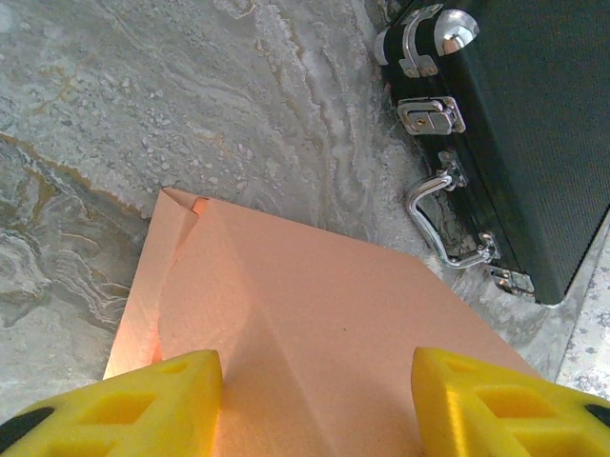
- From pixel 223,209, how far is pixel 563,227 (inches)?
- 11.5 inches
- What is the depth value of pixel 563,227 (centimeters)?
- 30.6 centimeters
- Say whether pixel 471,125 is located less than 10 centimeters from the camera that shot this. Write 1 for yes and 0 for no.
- 0
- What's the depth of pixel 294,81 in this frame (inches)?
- 8.1 inches
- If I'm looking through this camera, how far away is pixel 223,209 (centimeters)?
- 14.6 centimeters
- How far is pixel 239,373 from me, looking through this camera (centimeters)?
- 9.3 centimeters
